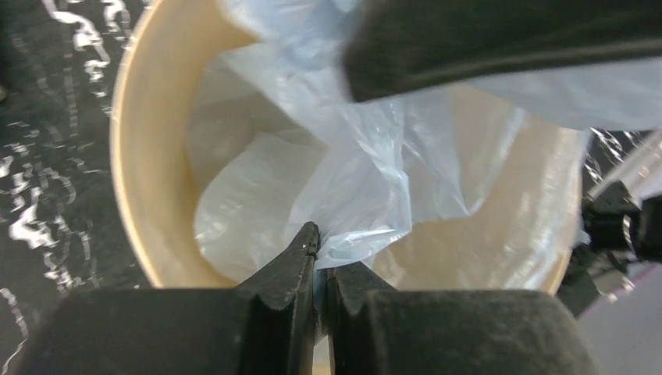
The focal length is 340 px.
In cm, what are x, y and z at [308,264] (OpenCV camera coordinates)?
(-0.5, 2.1, 9.6)

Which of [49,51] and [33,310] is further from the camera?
[49,51]

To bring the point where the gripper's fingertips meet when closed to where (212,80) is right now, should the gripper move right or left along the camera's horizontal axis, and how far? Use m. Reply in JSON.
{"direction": "left", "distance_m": 0.068}

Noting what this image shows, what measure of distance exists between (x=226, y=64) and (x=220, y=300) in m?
0.20

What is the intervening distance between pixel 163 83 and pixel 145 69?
0.065 feet

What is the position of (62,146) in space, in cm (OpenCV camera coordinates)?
(-25.9, -4.4, 33.0)

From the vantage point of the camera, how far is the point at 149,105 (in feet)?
0.49

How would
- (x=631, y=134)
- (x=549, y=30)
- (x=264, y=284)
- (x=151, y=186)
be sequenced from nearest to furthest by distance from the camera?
(x=549, y=30)
(x=264, y=284)
(x=151, y=186)
(x=631, y=134)

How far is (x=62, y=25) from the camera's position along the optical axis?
1.120 ft

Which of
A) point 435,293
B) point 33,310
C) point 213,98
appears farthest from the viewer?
point 33,310

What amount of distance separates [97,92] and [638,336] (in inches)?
32.09

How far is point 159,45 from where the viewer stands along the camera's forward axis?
14.5 centimetres

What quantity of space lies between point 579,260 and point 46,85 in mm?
714

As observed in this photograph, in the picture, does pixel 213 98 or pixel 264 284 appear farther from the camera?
pixel 213 98

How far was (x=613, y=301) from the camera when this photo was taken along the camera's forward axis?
515 mm

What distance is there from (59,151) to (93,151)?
2.9 cm

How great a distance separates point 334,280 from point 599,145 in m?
0.65

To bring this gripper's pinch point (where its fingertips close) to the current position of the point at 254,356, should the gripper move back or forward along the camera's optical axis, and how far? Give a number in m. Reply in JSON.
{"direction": "back", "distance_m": 0.108}

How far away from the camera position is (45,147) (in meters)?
0.33

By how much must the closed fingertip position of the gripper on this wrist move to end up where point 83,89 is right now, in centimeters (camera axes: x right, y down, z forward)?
(-24.4, -12.1, 19.1)

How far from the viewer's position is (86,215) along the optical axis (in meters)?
0.33

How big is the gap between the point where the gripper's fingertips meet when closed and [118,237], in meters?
0.28

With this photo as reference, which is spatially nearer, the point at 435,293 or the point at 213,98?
the point at 435,293

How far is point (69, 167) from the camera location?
1.080ft

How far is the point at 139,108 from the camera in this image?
0.458 ft

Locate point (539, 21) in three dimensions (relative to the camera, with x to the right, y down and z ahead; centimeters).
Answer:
(3.8, -3.0, 5.9)

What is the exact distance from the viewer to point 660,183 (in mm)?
577
